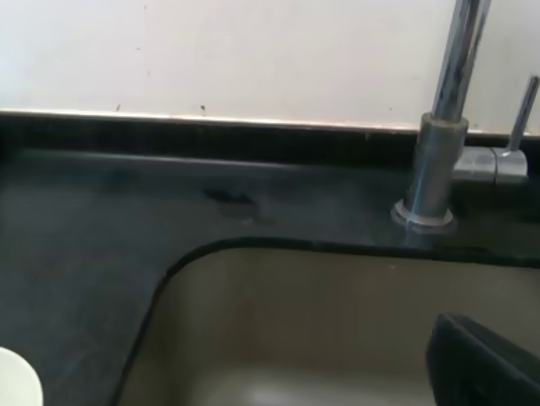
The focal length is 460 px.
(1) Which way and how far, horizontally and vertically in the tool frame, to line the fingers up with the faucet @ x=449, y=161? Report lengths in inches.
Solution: Move 8 in right and 4 in down.
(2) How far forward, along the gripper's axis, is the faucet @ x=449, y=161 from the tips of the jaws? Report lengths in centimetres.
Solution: 27 cm in the pointing direction.
